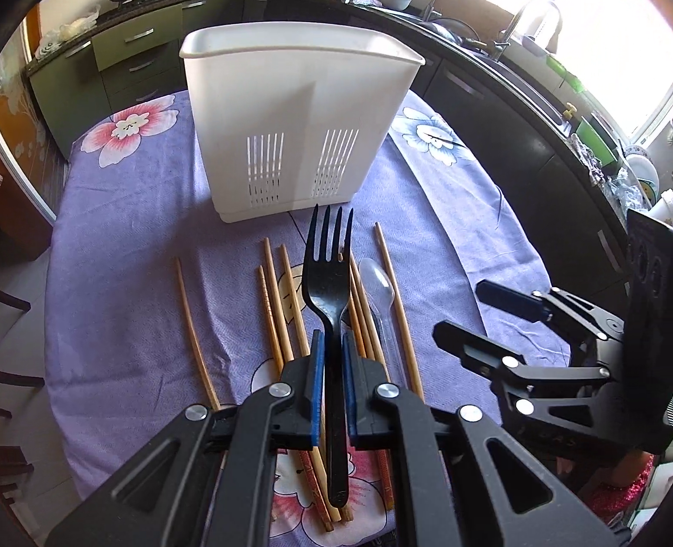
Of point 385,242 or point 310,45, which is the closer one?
point 310,45

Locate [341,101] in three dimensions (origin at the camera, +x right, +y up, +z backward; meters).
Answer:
(0.004, 0.104, -0.138)

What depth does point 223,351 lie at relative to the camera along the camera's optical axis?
17.7cm

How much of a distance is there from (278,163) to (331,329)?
0.122 metres

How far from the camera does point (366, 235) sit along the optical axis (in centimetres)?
24.9

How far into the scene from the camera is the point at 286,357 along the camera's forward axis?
185mm

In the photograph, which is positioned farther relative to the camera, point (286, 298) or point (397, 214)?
point (397, 214)

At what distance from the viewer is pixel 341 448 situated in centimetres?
8.5

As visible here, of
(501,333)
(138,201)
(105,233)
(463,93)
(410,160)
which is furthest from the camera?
(463,93)

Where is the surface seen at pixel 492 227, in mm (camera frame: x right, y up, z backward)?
(202, 60, -302)

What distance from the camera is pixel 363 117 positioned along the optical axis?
0.156 metres

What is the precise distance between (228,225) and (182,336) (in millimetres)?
103

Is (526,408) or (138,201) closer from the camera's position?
(526,408)

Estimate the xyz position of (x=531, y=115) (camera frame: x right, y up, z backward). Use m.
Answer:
(0.488, 0.392, -0.444)

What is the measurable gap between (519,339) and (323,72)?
0.307 metres

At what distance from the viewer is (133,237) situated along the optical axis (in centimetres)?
19.4

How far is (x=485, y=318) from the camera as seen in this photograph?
0.239m

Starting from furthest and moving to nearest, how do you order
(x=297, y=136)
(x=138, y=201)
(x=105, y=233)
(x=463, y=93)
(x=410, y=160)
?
(x=463, y=93) → (x=410, y=160) → (x=138, y=201) → (x=105, y=233) → (x=297, y=136)

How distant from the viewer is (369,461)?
168 mm

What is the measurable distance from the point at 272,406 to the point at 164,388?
0.146 m

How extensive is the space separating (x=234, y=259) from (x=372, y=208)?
0.142 metres

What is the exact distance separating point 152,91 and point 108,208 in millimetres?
1521

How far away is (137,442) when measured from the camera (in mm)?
130
